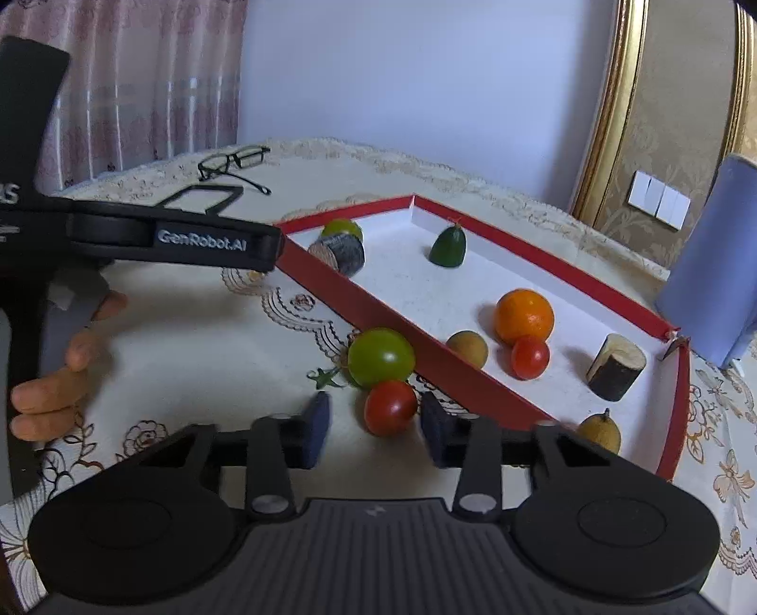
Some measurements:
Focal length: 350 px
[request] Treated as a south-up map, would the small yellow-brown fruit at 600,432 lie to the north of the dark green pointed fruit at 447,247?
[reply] yes
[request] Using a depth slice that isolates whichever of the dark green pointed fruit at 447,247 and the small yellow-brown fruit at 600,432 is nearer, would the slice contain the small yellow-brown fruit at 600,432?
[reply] yes
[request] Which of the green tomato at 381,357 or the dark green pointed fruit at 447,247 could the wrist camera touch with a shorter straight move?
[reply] the green tomato
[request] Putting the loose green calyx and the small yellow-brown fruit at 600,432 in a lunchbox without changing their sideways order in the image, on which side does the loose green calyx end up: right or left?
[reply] left
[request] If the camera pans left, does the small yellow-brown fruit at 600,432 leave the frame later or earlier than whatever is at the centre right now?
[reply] earlier
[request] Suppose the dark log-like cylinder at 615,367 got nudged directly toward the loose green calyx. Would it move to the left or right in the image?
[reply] left
